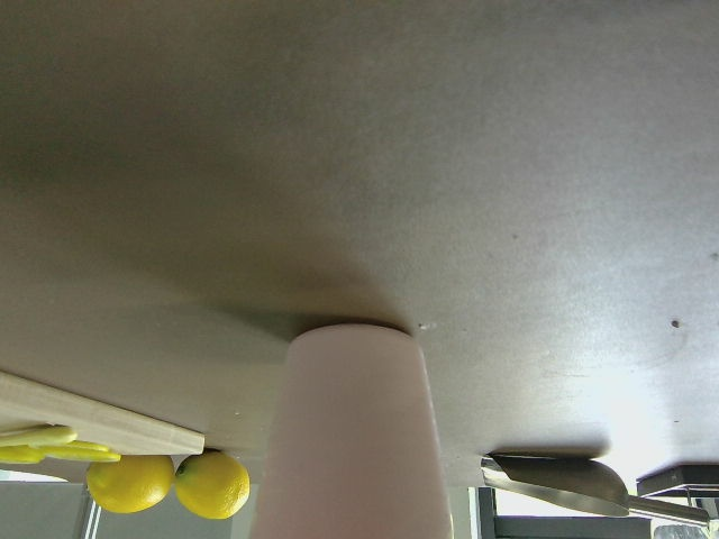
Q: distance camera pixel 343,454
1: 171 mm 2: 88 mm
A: 1
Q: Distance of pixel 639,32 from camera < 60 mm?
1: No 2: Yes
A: 1
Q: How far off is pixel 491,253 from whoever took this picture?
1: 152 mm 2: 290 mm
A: 1
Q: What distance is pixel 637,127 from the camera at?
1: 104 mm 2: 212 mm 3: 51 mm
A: 1
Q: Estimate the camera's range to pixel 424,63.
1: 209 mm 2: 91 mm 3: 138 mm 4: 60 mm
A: 2
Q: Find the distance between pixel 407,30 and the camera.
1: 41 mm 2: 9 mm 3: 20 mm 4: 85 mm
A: 4
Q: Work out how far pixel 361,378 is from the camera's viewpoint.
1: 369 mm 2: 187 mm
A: 2
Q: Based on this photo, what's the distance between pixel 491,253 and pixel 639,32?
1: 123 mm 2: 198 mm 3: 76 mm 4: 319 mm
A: 3
